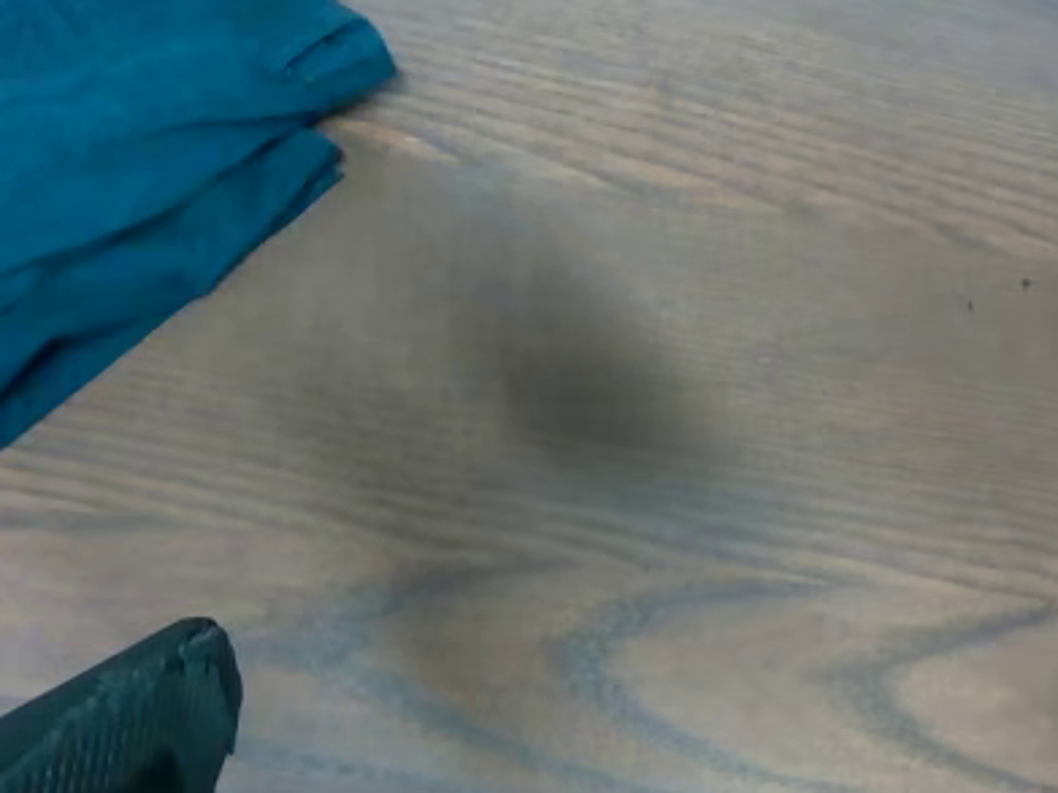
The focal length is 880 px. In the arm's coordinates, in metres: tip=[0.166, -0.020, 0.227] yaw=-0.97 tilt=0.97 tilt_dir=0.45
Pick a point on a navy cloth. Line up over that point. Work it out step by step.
Navy cloth: pixel (74, 52)
Going straight down, the gripper lands at: (499, 771)
Error right in the image ≈ -0.202 m
Error up in the image ≈ 0.264 m
Image right, in the arm's axes = (cos(yaw), sin(yaw)) = (cos(-0.97), sin(-0.97)) = (0.565, -0.825)
Image up, in the arm's axes = (-sin(yaw), cos(yaw)) = (0.825, 0.565)
Move = error right × image right + error up × image up = -0.202 × (0.565, -0.825) + 0.264 × (0.825, 0.565) = (0.104, 0.316) m
Goal = tip + move = (0.166, -0.020) + (0.104, 0.316) = (0.270, 0.296) m
Length of the move = √(0.104² + 0.316²) = 0.333 m
Lined up before the move (within 0.02 m)? 0.333 ≥ 0.02, so no
